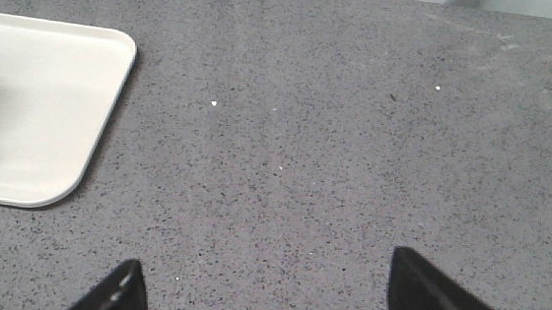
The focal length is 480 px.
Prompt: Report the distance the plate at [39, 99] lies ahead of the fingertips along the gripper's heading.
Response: 33.9 cm

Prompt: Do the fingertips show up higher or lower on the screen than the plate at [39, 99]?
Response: lower

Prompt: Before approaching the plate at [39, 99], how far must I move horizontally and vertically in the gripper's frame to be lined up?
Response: 21.0 cm left, then 3.6 cm down

